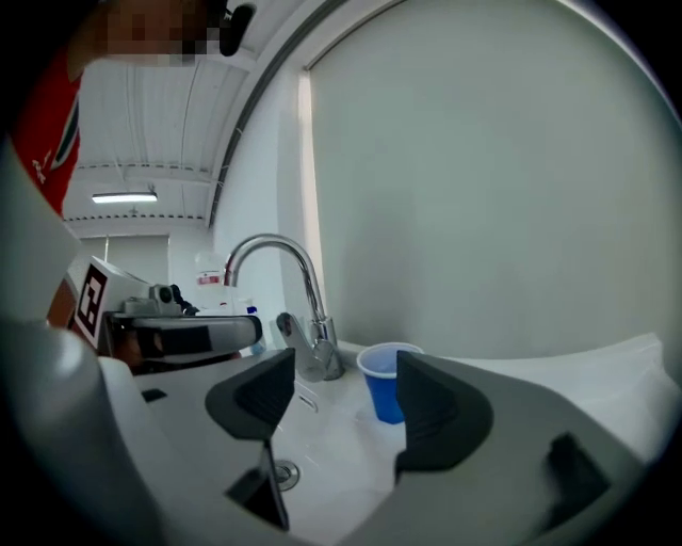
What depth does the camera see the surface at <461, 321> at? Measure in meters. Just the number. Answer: 0.300
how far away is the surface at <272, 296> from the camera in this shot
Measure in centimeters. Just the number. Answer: 58.2
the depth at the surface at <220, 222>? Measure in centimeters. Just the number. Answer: 188.7
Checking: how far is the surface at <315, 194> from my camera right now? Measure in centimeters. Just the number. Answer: 62.6
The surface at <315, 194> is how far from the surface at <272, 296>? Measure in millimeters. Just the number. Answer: 449
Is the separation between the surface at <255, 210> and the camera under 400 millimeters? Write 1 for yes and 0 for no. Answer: 0
